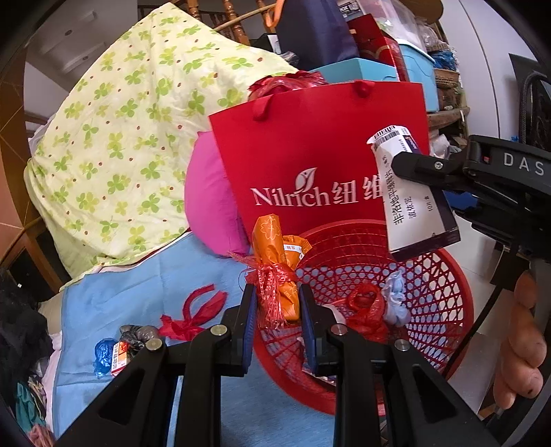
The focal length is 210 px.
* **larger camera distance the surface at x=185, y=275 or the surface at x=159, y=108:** the surface at x=159, y=108
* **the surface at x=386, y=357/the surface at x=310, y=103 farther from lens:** the surface at x=310, y=103
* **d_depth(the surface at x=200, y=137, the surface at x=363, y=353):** 61 cm
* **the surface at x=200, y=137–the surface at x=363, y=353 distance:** 79 cm
